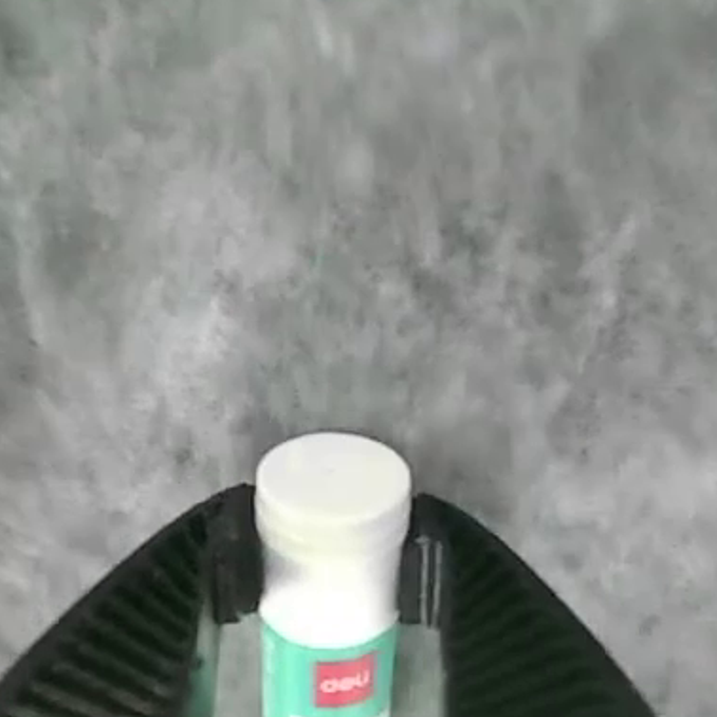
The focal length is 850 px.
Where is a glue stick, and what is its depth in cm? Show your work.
Pixel: (334, 490)
Endpoints: (262, 634), (395, 634)
Apparent span = 395 - 262 = 133 px
Physical span: about 1.9 cm
Distance = focal length * physical span / apparent span = 850 * 1.9 / 133 = 12.1 cm
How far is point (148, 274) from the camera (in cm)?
11.9
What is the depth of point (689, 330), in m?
0.121
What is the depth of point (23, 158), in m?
0.112
